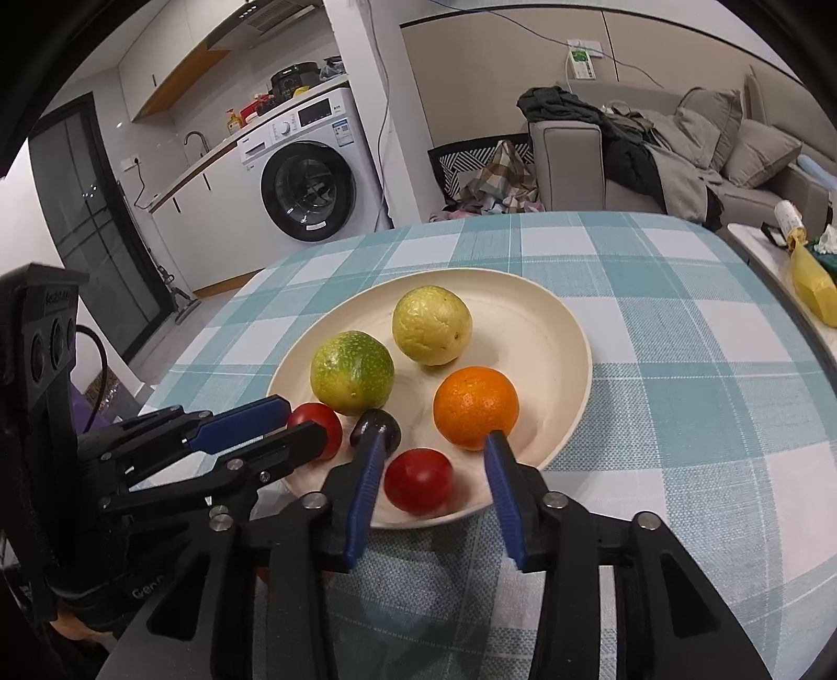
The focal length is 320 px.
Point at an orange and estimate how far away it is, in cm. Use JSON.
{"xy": [475, 408], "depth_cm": 13.0}
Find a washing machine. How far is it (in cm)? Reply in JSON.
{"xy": [309, 178], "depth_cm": 114.7}
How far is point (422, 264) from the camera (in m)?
0.303
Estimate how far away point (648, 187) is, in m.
0.761
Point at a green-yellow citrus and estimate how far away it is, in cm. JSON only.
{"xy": [352, 372], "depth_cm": 15.0}
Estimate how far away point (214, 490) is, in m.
0.081
